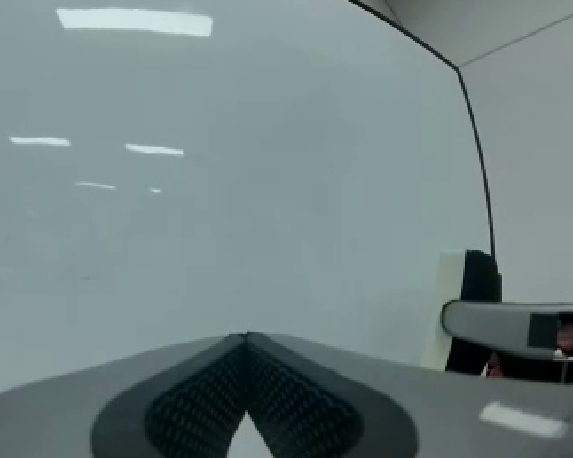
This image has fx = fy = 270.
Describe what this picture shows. A gripper with dark textured fingers faces a large, glossy white board with a thin dark edge, which reflects ceiling lights, with a grey and black object at the right.
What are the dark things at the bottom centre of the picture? The gripper's fingers
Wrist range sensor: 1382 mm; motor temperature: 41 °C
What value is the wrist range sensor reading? 1382 mm
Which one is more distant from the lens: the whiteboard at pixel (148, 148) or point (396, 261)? point (396, 261)
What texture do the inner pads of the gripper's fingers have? They are covered in a regular grid of small raised bumps or dots.
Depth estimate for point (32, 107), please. 7.0in
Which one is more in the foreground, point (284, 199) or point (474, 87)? point (284, 199)
